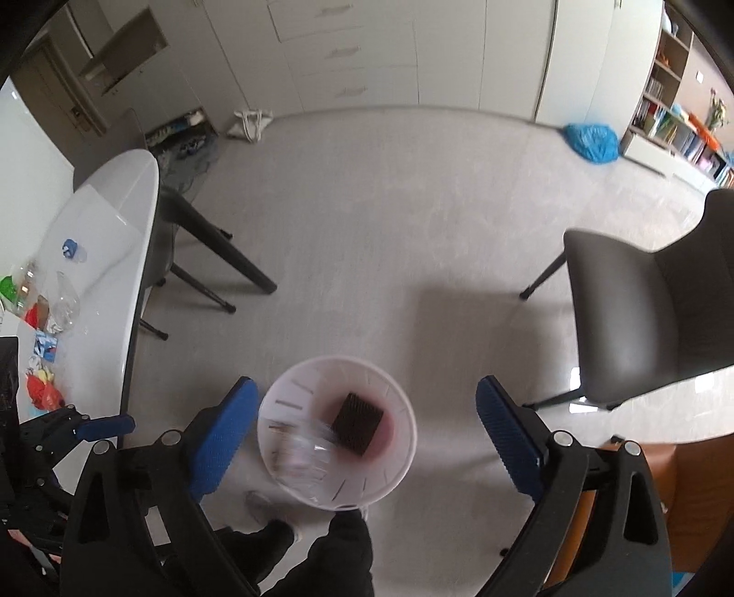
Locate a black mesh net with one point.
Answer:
(357,423)

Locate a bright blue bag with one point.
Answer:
(592, 142)

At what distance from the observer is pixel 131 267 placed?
0.932ft

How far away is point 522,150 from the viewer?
1.24 m

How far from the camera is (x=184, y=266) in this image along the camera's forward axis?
1233 mm

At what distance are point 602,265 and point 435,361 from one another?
592 millimetres

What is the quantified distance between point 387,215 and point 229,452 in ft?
3.80

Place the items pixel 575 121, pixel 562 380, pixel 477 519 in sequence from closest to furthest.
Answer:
1. pixel 477 519
2. pixel 562 380
3. pixel 575 121

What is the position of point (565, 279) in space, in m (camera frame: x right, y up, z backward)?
(0.800, 0.094, -0.931)

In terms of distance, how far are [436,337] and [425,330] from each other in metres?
0.04

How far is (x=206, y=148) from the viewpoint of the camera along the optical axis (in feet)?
5.55

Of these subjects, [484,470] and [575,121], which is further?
[575,121]

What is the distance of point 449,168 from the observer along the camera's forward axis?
1229 mm

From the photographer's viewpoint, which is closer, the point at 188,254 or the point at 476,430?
the point at 476,430

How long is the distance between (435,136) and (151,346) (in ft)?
6.05

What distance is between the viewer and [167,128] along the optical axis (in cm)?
163.5

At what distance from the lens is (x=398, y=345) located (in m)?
0.94

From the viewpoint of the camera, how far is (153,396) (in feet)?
3.21

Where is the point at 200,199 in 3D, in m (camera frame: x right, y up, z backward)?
(-1.014, 0.632, -1.437)
